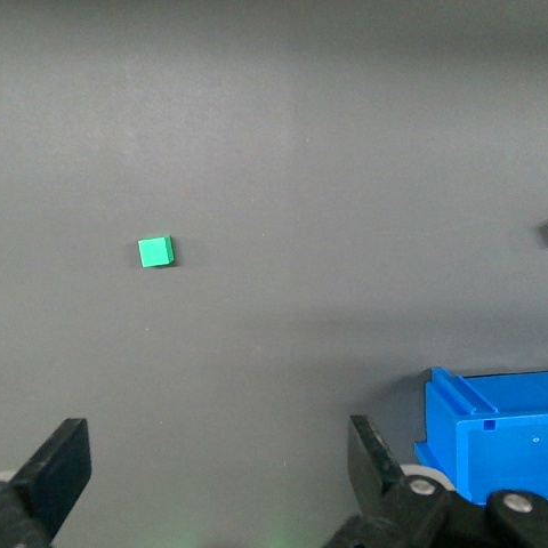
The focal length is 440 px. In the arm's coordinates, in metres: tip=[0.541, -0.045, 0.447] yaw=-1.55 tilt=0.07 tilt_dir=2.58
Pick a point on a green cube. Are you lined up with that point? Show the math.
Green cube: at (156, 250)
Where the gripper would land: (253, 275)
Gap right in the image ≈ -0.124 m
Gap up in the image ≈ 0.039 m
Image right, in the arm's axes = (cos(yaw), sin(yaw)) = (cos(-1.55), sin(-1.55)) = (0.021, -1.000)
Image up, in the arm's axes = (-sin(yaw), cos(yaw)) = (1.000, 0.021)
Move = gap right * image right + gap up * image up = -0.124 * (0.021, -1.000) + 0.039 * (1.000, 0.021) = (0.036, 0.125) m
Goal = tip + move = (0.541, -0.045) + (0.036, 0.125) = (0.577, 0.080) m
Distance to move = sqrt(0.036^2 + 0.125^2) = 0.130 m
Lined up (within 0.02 m)? 0.130 >= 0.02, so no
